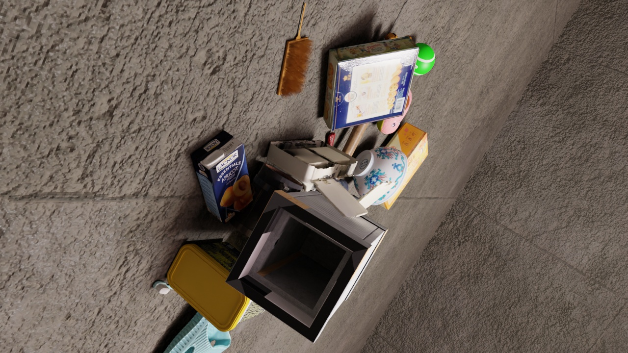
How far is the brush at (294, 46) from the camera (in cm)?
63.2
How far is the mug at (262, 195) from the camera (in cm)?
71.1
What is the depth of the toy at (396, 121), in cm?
99.8
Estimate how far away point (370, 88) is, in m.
0.741
